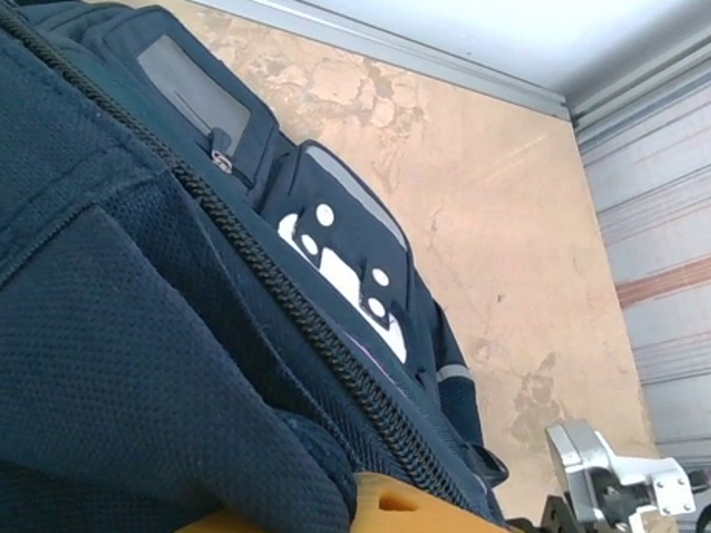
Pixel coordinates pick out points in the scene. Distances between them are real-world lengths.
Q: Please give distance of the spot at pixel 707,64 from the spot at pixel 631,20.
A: 10.5 cm
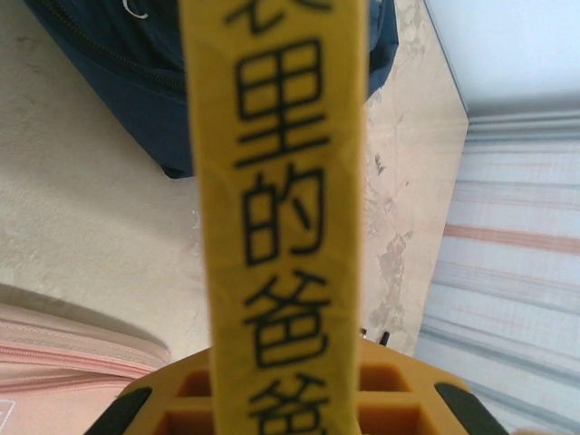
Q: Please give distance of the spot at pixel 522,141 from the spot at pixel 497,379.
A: 48.5 cm
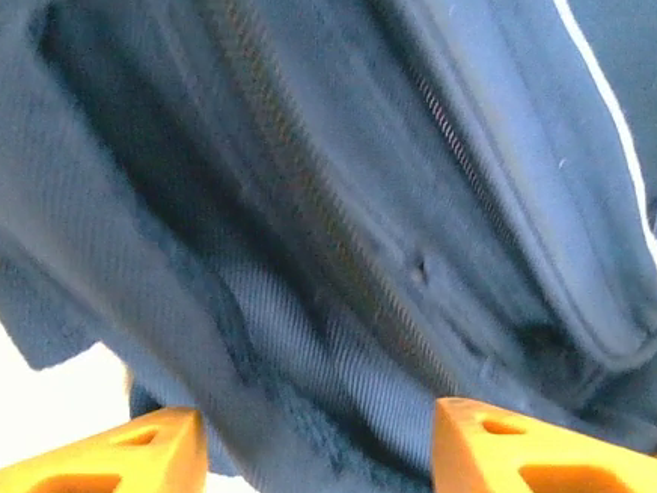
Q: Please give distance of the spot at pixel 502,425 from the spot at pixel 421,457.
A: 4.8 cm
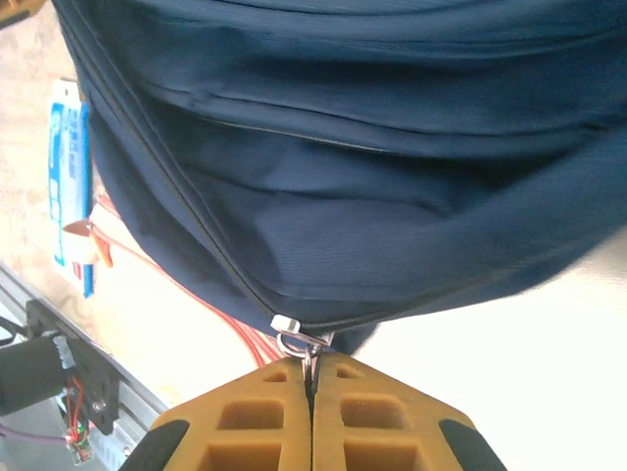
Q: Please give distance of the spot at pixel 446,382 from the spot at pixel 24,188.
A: 49.4 cm
